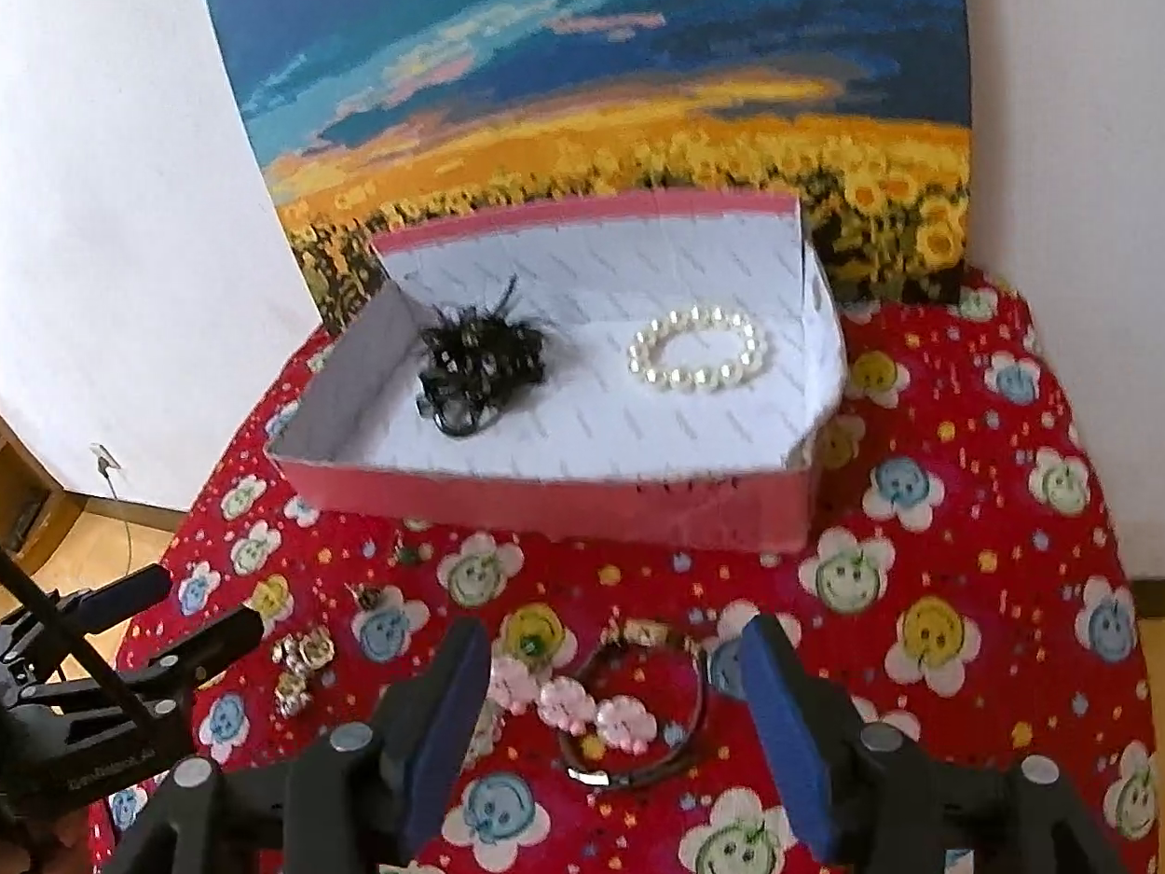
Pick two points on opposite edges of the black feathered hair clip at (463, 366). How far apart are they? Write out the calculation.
Real span ~ 7.3 cm
Edges: (421, 387), (539, 330)
Span in pixels = sqrt((539 - 421)**2 + (387 - 330)**2) = 131 px
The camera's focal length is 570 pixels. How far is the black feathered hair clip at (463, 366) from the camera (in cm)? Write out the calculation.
Distance from the camera = focal length * real span / span in pixels = 570 * 7.3 / 131 = 31.8 cm
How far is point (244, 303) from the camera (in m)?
0.52
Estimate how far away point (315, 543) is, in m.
0.29
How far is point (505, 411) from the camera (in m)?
0.32
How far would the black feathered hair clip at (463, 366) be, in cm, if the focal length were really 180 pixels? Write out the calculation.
Distance from the camera = focal length * real span / span in pixels = 180 * 7.3 / 131 = 10.0 cm
